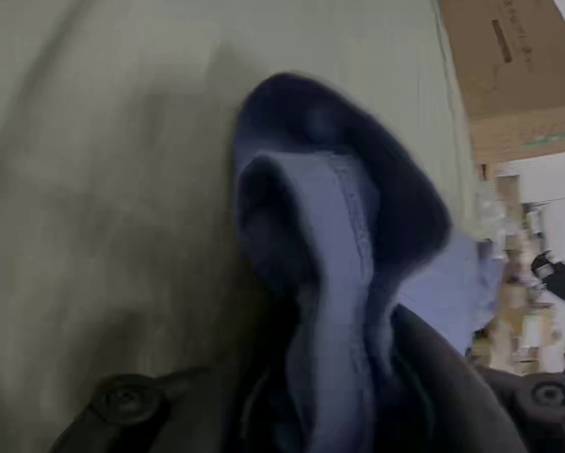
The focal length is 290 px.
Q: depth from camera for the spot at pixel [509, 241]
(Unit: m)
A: Depth: 1.51 m.
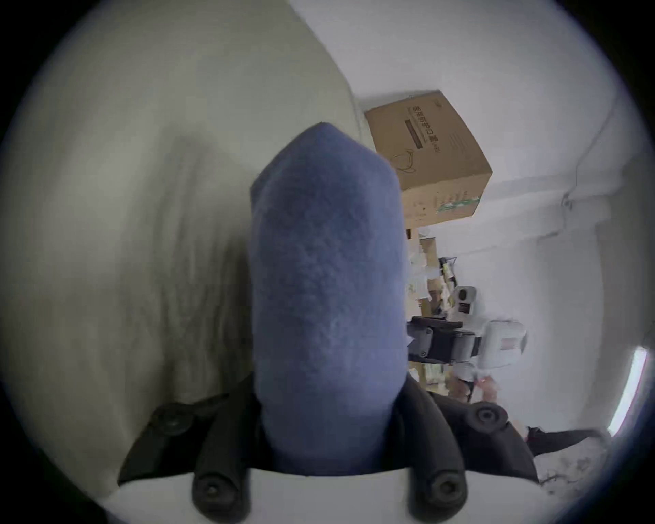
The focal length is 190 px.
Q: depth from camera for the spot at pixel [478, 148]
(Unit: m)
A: Depth: 0.60 m.
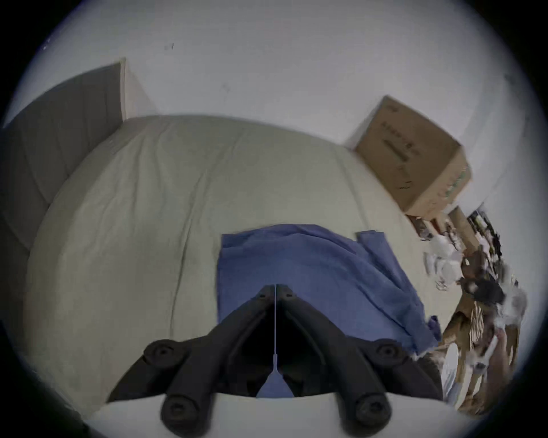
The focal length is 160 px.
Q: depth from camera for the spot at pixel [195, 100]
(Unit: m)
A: Depth: 0.62 m.
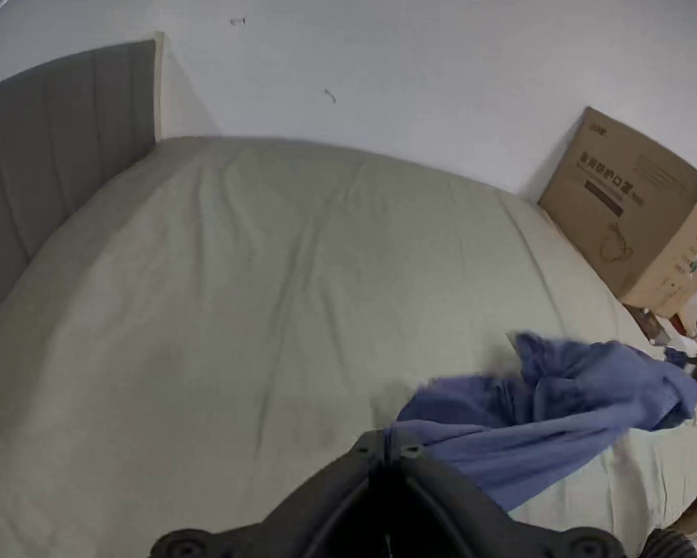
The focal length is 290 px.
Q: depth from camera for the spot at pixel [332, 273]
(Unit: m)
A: Depth: 0.44 m.
